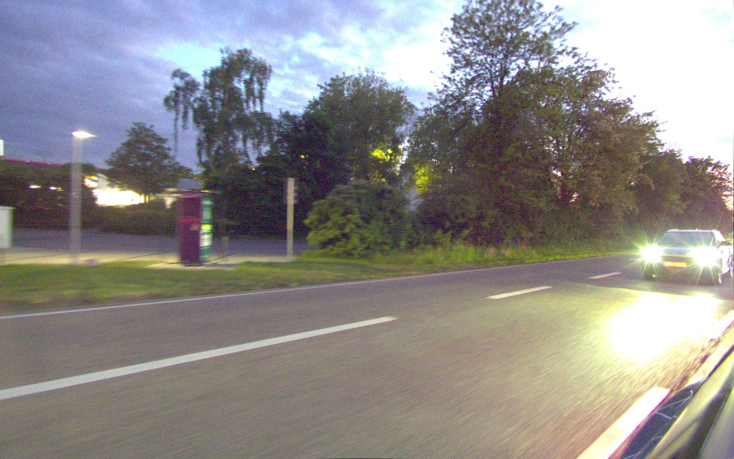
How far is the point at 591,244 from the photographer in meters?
28.0

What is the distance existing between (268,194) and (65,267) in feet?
61.6

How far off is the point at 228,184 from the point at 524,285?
22.1 m

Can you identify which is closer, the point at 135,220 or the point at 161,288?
the point at 161,288

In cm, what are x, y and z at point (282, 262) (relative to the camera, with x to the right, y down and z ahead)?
(-280, 127, 1334)

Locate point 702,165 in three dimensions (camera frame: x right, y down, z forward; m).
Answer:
(69.06, -11.77, 77.05)

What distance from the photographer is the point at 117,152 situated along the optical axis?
130 ft

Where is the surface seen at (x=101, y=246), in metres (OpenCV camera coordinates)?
(-13.76, 1.09, 20.00)

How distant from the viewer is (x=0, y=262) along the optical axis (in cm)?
1136

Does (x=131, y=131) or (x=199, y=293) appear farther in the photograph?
(x=131, y=131)

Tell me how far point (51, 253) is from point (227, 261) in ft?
24.3

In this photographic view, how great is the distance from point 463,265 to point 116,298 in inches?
454

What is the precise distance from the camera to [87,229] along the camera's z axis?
28167 millimetres

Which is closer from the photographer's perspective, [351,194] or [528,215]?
[351,194]

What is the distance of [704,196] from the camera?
5869 cm

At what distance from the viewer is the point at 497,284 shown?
33.5 feet

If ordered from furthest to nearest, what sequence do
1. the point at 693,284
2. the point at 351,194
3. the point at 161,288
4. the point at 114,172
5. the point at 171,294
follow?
the point at 114,172
the point at 351,194
the point at 693,284
the point at 161,288
the point at 171,294

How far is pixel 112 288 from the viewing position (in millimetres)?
8229

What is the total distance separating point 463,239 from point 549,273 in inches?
293

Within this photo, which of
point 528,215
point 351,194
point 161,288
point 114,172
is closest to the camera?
point 161,288

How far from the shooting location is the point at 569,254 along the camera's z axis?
22.5 m

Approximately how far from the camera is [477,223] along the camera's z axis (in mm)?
20641

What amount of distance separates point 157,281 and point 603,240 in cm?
3206
